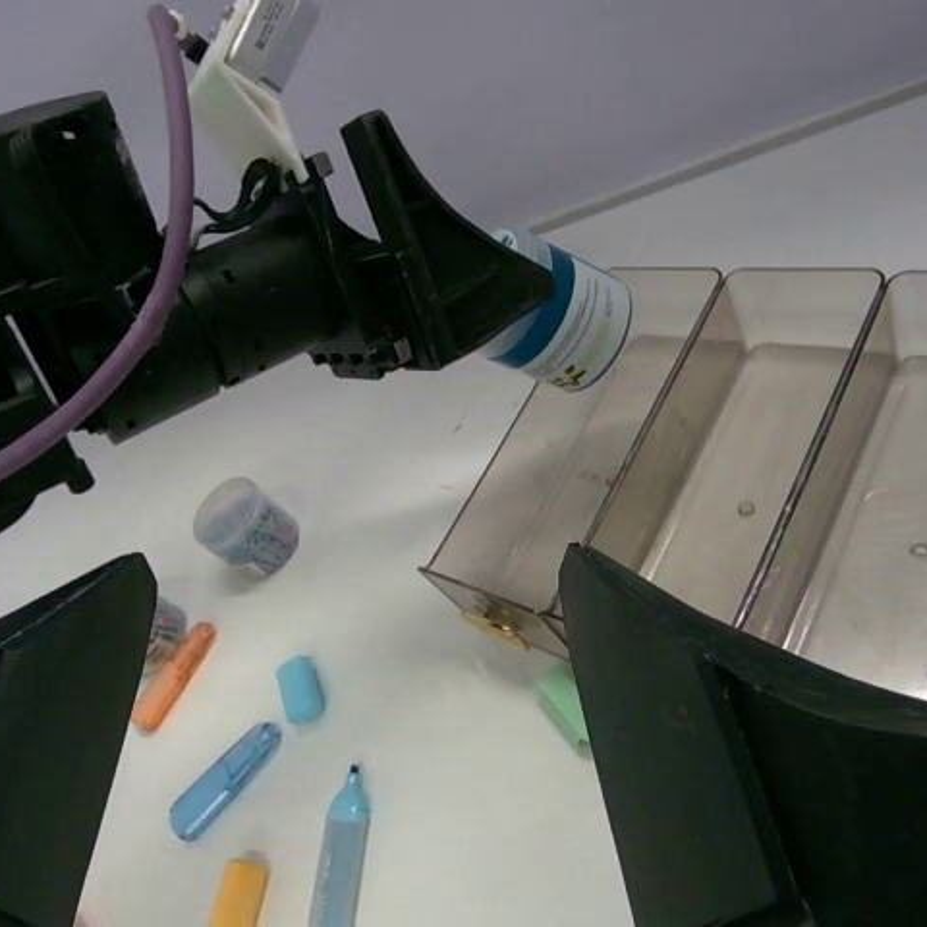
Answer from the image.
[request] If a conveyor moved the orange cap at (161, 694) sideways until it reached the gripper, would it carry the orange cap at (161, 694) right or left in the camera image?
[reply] Right
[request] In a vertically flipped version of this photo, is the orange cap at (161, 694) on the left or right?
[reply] Left
